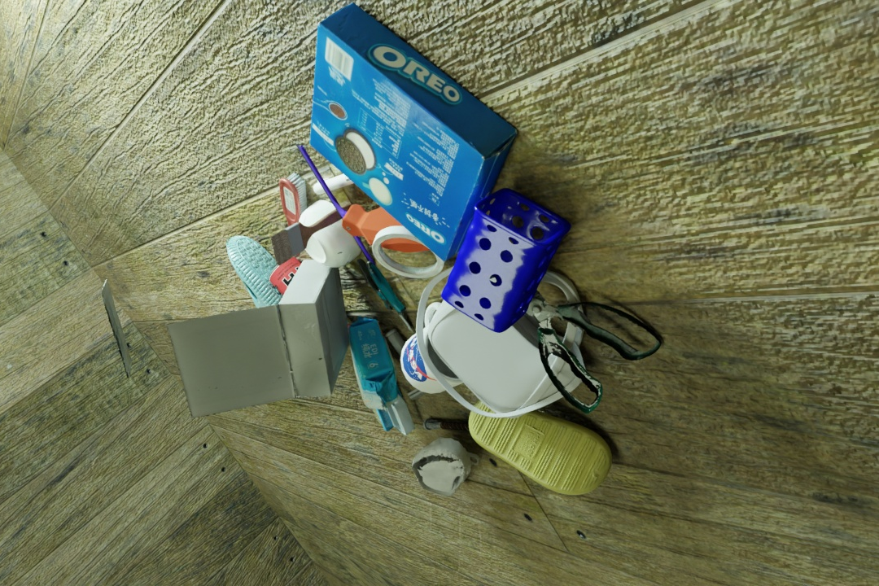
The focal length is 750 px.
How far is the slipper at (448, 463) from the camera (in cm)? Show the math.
Edges: (461, 443), (422, 487)
Actual size across the view ≈ 10.0 cm
Size in pixels = √((461 - 422)² + (487 - 443)²) = 59 px
Distance from the camera = focal length × actual size / size in pixels = 750 × 10.0 / 59 = 127.1 cm
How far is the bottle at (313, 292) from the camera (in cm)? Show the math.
Edges: (303, 260), (345, 334)
Actual size across the view ≈ 14.8 cm
Size in pixels = √((345 - 303)² + (334 - 260)²) = 85 px
Distance from the camera = focal length × actual size / size in pixels = 750 × 14.8 / 85 = 130.6 cm
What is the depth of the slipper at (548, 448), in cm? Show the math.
Edges: (468, 421), (608, 473)
Actual size across the view ≈ 19.8 cm
Size in pixels = √((608 - 468)² + (473 - 421)²) = 149 px
Distance from the camera = focal length × actual size / size in pixels = 750 × 19.8 / 149 = 99.7 cm
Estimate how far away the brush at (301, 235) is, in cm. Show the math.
Edges: (276, 261), (337, 212)
Actual size across the view ≈ 10.8 cm
Size in pixels = √((337 - 276)² + (261 - 212)²) = 78 px
Distance from the camera = focal length × actual size / size in pixels = 750 × 10.8 / 78 = 103.8 cm
